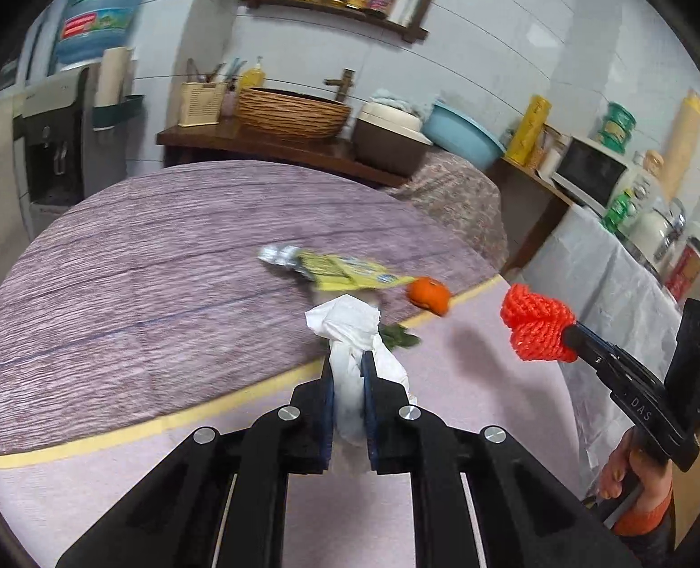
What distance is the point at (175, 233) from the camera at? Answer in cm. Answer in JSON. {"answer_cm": 27.6}
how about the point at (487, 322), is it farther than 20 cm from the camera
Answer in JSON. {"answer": true}
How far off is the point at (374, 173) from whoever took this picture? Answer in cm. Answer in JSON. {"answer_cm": 74.4}
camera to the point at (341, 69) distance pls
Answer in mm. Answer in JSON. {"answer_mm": 874}
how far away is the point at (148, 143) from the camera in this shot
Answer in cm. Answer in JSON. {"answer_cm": 63.5}
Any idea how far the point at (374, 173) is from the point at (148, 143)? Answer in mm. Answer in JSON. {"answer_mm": 750}
